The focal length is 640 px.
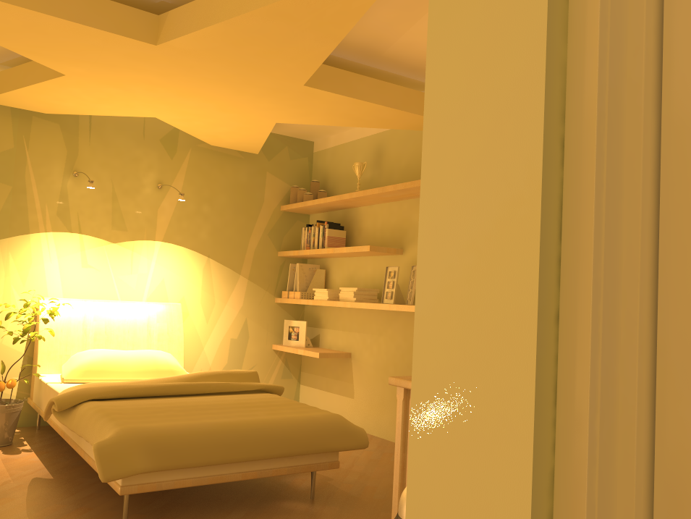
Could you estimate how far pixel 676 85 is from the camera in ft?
3.89

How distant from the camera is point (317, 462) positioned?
9.98 ft

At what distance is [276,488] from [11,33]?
2.57 m

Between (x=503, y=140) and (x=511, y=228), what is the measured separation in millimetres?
178

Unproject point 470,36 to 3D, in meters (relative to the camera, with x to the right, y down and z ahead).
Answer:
(0.27, -0.48, 1.37)

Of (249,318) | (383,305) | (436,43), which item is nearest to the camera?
(436,43)

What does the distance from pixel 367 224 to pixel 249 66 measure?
1.98 m

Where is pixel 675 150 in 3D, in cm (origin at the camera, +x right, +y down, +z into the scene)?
(60, -20, 118)

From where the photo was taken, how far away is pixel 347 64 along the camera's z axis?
3.86m

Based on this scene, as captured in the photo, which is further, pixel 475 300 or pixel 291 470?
pixel 291 470

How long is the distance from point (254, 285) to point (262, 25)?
2948 mm

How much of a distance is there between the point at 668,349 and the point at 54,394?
3445 millimetres

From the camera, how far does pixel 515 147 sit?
1.25m

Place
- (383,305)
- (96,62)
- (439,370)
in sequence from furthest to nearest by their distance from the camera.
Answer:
(383,305) > (96,62) > (439,370)

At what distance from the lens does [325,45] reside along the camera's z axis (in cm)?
297

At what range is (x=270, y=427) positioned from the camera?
9.43ft

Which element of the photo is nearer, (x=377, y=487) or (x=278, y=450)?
(x=278, y=450)

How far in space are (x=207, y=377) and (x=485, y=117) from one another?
2929 millimetres

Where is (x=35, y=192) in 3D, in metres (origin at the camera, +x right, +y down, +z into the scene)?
(-2.17, -0.47, 4.48)

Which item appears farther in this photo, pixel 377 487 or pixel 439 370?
pixel 377 487

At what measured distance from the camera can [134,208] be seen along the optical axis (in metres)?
4.87

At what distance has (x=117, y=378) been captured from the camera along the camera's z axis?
13.3 ft

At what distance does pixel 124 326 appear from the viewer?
467 cm
